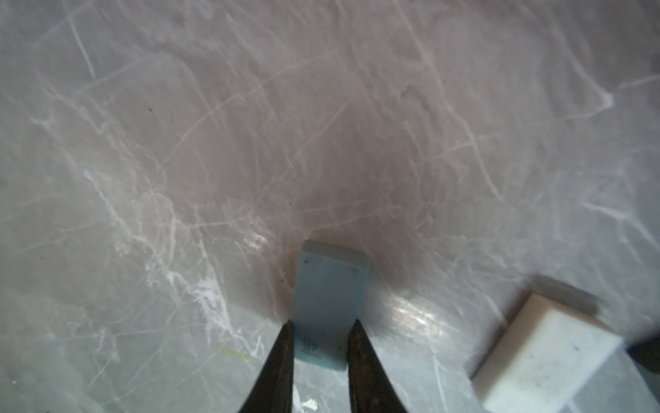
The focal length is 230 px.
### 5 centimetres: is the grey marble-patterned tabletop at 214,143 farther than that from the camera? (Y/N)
Y

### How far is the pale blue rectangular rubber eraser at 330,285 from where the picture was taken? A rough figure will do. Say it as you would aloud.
eight centimetres

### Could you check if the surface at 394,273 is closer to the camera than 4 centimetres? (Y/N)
N

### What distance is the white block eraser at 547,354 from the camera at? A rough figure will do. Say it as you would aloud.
eight centimetres

